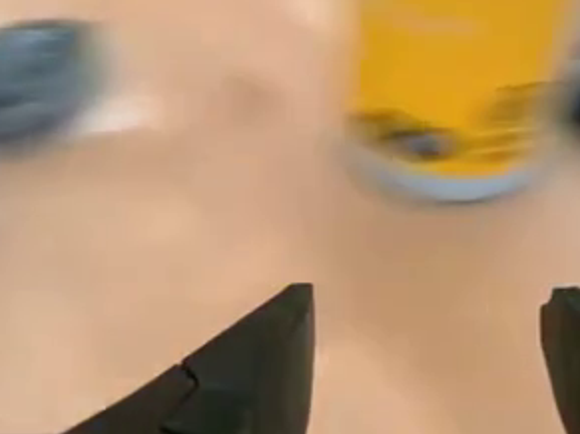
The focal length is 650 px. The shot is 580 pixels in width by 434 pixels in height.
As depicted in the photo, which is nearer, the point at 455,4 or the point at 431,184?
the point at 455,4

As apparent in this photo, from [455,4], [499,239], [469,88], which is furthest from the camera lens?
[499,239]

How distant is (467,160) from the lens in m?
0.27

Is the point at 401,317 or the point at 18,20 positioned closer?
the point at 401,317

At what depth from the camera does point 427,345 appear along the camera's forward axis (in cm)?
25.4

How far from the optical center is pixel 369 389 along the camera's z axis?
9.61 inches

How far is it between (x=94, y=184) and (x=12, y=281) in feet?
0.19

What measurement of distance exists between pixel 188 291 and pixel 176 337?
0.070ft

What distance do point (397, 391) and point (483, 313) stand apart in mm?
50

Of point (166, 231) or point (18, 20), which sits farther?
point (18, 20)

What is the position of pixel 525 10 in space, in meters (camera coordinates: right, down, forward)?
(0.081, -0.071, 0.213)

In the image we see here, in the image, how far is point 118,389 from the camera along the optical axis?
0.821ft

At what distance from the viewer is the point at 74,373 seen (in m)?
0.26

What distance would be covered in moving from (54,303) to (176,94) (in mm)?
135

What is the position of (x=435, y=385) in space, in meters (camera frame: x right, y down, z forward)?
(0.056, 0.064, 0.243)

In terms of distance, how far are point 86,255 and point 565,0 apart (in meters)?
0.22

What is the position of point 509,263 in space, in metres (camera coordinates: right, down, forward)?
(0.096, 0.021, 0.276)

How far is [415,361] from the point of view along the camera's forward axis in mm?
250

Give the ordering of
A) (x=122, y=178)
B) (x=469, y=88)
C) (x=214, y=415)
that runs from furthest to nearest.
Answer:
(x=122, y=178), (x=469, y=88), (x=214, y=415)

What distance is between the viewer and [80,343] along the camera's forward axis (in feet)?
0.86

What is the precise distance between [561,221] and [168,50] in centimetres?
23.9

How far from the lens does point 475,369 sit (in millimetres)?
246

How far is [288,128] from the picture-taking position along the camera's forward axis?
1.105 feet
